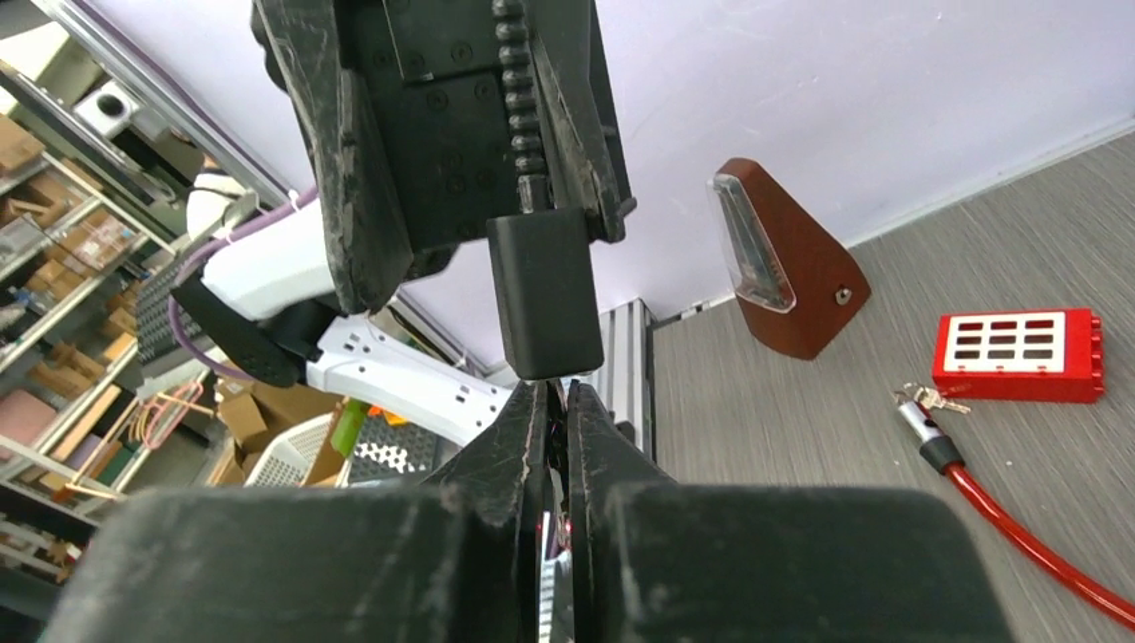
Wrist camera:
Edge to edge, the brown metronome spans 0.107 m.
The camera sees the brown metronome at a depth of 0.547 m.
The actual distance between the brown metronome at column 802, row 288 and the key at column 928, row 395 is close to 0.140 m.
